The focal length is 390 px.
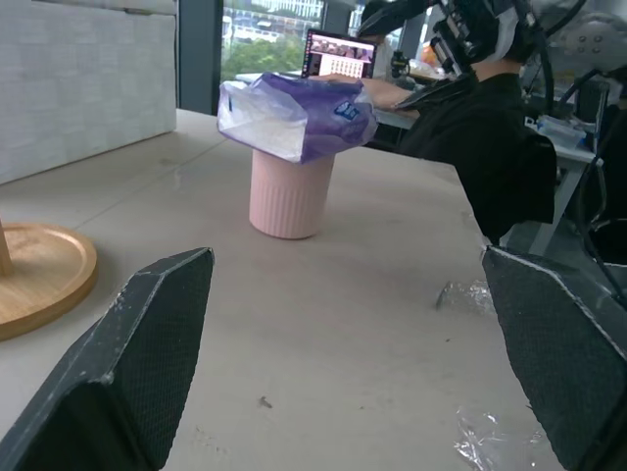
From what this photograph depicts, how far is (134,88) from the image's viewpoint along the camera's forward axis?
1.680 ft

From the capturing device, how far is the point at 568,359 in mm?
66

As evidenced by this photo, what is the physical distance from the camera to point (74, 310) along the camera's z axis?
0.804 feet

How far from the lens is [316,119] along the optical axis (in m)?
0.298

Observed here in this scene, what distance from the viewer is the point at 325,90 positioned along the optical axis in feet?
1.005

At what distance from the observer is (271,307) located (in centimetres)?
27.6

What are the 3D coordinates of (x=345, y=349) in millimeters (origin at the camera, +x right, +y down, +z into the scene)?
(20, 73, 252)

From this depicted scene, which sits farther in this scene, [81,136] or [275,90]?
[81,136]

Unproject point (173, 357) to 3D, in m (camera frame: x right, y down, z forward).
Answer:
(-0.027, 0.023, 0.073)

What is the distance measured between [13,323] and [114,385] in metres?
0.216

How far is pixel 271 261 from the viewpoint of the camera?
33.0cm

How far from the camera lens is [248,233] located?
366mm

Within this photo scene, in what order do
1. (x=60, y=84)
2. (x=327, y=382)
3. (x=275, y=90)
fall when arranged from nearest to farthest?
1. (x=327, y=382)
2. (x=275, y=90)
3. (x=60, y=84)

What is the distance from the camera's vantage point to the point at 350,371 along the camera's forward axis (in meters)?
0.236

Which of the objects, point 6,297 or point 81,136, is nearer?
point 6,297

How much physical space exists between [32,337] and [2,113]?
25.4 cm

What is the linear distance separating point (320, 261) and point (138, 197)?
20.4cm

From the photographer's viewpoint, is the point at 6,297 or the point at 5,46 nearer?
the point at 6,297

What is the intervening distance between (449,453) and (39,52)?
0.481m

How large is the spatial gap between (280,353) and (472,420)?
0.385 feet

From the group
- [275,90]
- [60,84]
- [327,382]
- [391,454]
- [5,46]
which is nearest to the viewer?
[391,454]

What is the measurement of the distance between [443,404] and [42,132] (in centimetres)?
45.1

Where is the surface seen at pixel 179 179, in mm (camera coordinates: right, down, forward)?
(-158, -68, 453)
